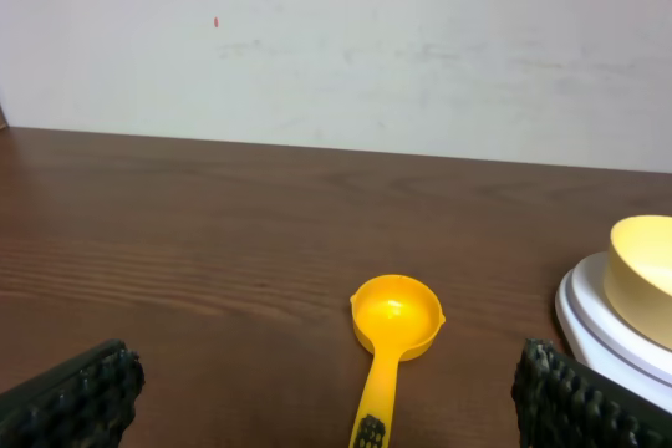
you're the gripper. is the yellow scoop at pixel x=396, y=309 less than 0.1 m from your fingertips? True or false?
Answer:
False.
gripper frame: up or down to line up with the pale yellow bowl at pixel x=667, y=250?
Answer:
Down.
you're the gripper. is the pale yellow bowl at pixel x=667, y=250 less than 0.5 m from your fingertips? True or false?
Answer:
True.
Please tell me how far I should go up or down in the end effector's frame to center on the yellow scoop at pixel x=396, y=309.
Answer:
Down 0.127 m.
